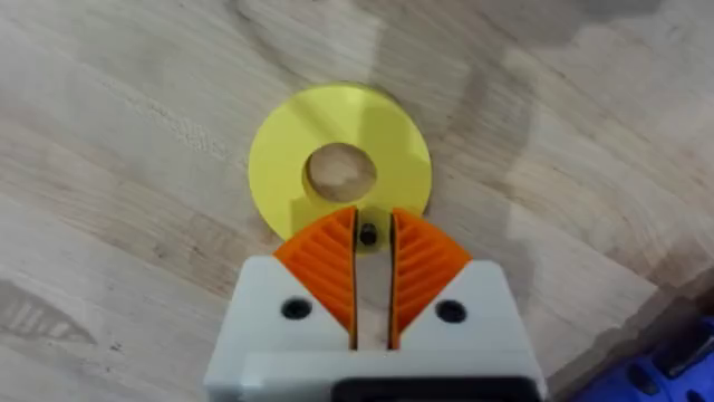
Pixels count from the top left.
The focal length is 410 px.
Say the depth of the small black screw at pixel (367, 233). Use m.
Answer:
0.206 meters
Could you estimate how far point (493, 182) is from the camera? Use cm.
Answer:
21.1 centimeters
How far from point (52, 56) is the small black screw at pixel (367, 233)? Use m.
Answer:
0.171 meters
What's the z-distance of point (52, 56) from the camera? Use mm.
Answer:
192 millimeters
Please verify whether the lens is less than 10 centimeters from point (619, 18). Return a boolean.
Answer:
False
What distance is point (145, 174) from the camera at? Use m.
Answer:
0.214 meters
